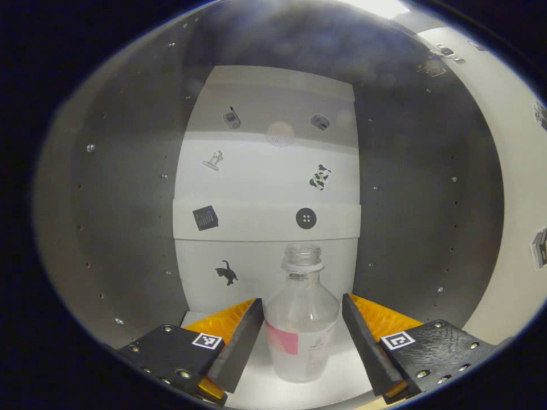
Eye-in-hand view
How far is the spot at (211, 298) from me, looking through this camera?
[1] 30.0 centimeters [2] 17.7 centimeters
1

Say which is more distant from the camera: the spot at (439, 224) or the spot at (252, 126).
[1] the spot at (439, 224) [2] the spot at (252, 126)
2

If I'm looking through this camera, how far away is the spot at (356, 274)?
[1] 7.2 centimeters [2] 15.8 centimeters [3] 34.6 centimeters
3

